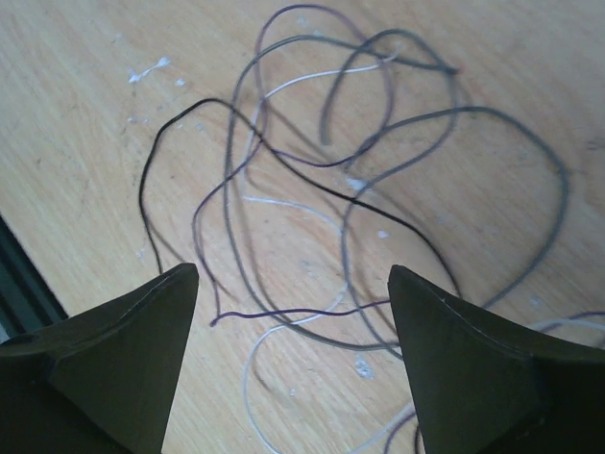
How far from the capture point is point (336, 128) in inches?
9.77

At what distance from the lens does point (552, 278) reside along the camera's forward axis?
20.7 cm

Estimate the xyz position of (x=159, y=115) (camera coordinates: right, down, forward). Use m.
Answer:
(-0.111, -0.086, 0.292)

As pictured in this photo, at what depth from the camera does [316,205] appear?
251 mm

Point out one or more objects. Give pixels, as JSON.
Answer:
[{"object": "wires", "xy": [358, 178]}]

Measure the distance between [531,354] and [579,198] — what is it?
0.599 feet

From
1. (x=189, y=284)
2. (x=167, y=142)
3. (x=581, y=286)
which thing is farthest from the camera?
(x=167, y=142)

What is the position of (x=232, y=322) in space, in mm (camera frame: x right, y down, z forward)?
(-49, 68, 268)

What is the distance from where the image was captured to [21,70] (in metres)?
0.340

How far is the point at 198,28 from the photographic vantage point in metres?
0.283

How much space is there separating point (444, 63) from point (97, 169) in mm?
273

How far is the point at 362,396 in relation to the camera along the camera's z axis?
0.238 m

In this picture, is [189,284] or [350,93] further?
[350,93]

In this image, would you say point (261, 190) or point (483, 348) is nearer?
point (483, 348)

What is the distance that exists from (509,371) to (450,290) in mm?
165

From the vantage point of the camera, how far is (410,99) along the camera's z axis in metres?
0.234

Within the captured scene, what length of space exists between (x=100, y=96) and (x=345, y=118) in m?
0.209

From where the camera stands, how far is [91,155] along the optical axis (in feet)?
1.024
